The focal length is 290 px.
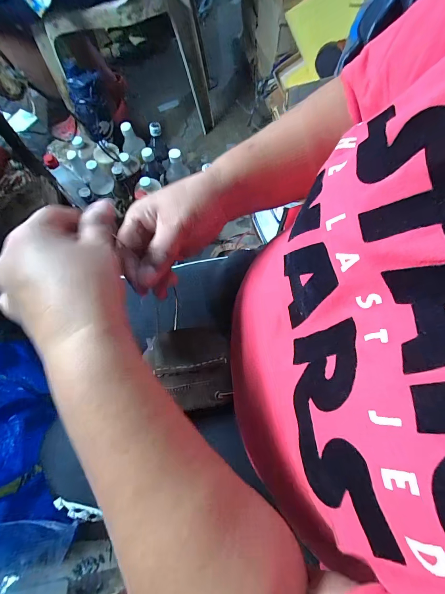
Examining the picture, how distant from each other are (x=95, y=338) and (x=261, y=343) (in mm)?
131

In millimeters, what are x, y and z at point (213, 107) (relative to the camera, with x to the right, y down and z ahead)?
(-30, -664, 1030)

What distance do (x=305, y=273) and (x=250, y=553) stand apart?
6.09 inches

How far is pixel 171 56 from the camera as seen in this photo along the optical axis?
111.2 cm

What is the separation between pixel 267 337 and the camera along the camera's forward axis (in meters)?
0.23

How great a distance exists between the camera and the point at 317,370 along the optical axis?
176 mm

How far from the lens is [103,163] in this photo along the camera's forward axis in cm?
82.6

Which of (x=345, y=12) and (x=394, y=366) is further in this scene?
(x=345, y=12)

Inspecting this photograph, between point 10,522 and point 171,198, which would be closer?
point 171,198

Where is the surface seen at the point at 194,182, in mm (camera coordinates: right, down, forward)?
(-25, -100, 257)

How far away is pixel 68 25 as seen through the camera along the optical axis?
0.69m

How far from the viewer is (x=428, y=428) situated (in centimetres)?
11.6

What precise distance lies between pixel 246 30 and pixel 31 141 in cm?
82.7

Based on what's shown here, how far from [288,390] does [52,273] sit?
0.532ft

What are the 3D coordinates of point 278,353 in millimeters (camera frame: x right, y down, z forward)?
(41, 41, 216)

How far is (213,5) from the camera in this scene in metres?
1.32

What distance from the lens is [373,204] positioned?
0.519 feet

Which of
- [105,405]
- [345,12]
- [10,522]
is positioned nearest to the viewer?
[105,405]

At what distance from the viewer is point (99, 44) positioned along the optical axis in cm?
116.5

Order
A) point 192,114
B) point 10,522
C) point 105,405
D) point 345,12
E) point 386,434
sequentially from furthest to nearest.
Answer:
point 192,114, point 345,12, point 10,522, point 105,405, point 386,434

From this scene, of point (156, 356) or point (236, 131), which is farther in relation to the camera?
point (236, 131)

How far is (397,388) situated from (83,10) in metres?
0.95

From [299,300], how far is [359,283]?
0.05 meters
